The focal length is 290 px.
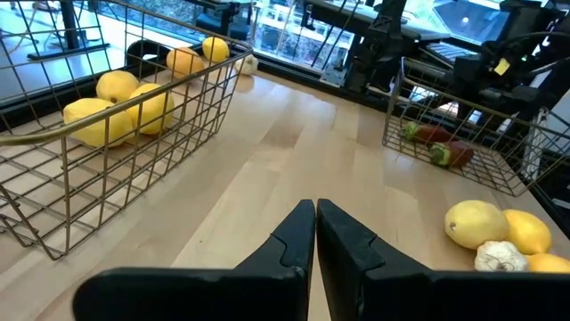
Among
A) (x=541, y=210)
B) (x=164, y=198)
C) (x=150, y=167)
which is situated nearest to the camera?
(x=164, y=198)

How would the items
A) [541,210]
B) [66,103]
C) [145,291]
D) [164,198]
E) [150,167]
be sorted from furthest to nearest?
1. [541,210]
2. [66,103]
3. [150,167]
4. [164,198]
5. [145,291]

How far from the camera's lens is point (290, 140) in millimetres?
448

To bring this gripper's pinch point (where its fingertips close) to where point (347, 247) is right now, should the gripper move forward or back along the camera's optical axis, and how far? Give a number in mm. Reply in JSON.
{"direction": "back", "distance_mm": 41}

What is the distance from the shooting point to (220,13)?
2.43 metres

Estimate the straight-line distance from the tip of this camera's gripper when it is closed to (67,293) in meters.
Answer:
0.20

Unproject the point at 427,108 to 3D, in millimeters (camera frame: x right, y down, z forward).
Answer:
(294, -117, 605)

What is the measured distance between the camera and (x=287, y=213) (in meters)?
0.31

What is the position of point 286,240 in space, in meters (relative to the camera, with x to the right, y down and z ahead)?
(0.000, 0.019, 0.072)

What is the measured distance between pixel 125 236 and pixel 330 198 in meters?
0.22

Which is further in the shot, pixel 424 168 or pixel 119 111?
pixel 424 168

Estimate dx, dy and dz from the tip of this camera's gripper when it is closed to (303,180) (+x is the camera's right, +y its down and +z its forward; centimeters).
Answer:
(1.0, 0.2, 26.0)

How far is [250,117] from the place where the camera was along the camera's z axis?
476 millimetres

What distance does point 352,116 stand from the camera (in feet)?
1.94

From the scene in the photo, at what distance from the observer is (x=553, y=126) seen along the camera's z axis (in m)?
0.55

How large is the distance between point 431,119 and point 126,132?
601mm

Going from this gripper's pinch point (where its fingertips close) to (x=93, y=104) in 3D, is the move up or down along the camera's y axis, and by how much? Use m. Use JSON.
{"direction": "up", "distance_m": 0.082}

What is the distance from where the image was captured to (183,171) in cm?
32.7

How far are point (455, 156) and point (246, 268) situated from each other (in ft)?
1.72

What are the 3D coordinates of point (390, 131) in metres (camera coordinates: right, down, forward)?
(0.205, -0.065, 0.575)

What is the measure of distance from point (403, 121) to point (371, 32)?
7.91 inches

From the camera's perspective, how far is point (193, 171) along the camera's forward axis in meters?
0.33

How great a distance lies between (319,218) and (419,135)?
513mm

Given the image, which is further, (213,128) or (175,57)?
(175,57)

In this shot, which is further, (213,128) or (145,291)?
(213,128)

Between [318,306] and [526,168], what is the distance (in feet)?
1.81

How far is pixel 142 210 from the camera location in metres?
0.27
